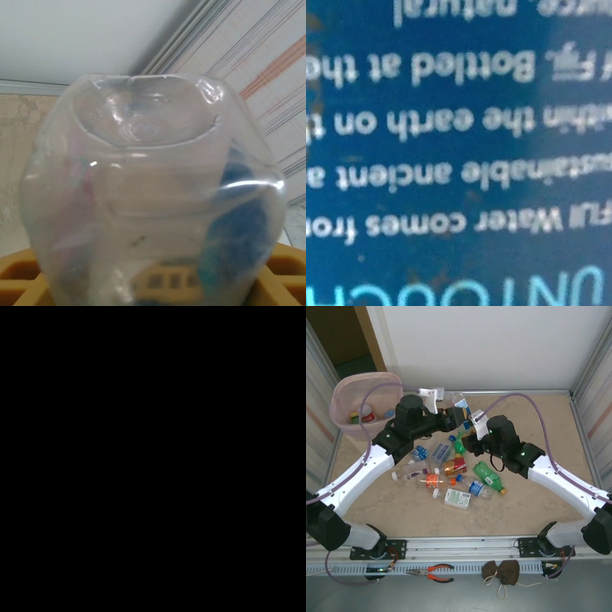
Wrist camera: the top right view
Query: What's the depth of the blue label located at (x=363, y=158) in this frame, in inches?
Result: 1.9 inches
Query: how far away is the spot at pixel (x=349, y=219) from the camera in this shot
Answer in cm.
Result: 4.7 centimeters
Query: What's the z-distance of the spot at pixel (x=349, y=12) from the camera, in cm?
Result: 4.7 centimeters
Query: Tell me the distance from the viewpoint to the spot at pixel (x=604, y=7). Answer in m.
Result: 0.053 meters
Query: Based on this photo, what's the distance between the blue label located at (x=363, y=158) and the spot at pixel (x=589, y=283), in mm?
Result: 30 millimeters
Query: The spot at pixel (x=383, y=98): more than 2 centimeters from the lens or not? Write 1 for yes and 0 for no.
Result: 1
